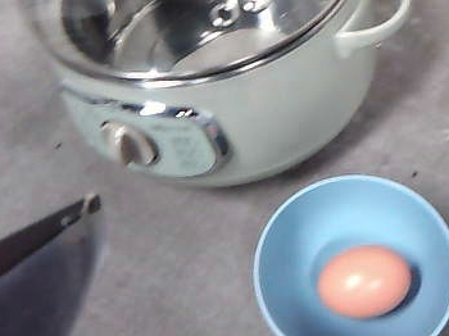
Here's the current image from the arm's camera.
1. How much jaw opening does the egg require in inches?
Edge to edge, the egg spans 2.3 inches.
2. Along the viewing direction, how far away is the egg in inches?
From the viewpoint of this photo, the egg is 13.9 inches away.
